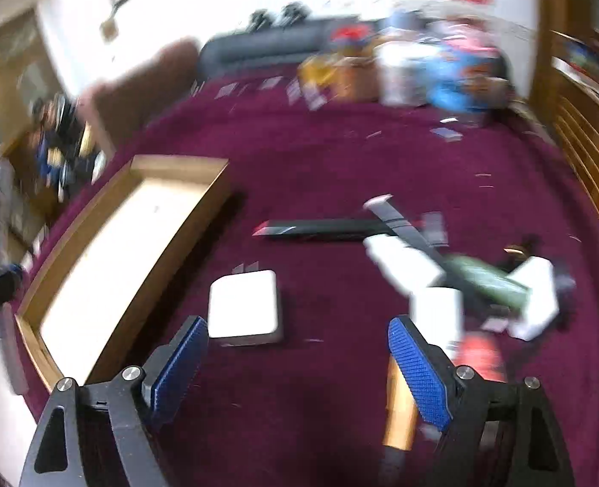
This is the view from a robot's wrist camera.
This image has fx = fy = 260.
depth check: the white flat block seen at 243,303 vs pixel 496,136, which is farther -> Pixel 496,136 is deeper.
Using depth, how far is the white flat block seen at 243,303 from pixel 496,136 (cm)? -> I'd say 42.0 centimeters.
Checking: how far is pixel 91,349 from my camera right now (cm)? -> That's 18.6 centimeters.
